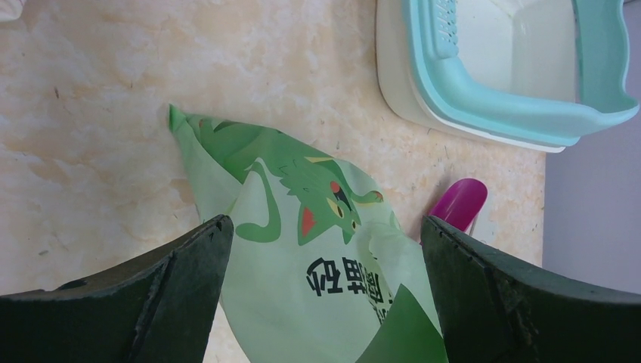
Which way is the purple scoop seen at 457,208 from the fingertips, left or right, and how far?
=> right by 205 millimetres
How far ahead of your fingertips is the purple scoop seen at 457,208, counting only the way the gripper faces?
=> 215 millimetres
